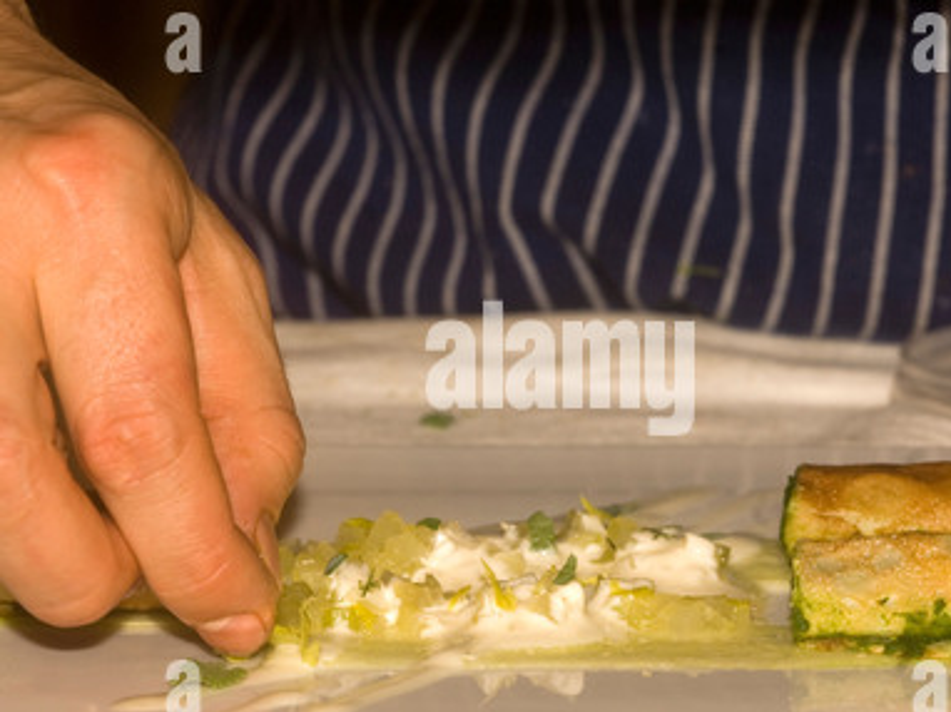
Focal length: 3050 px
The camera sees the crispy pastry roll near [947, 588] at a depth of 62 cm.
